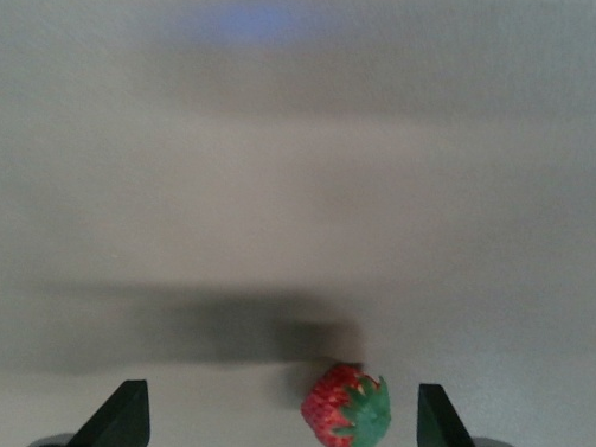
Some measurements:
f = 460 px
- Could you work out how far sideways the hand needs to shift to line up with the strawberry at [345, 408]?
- 2.1 cm to the right
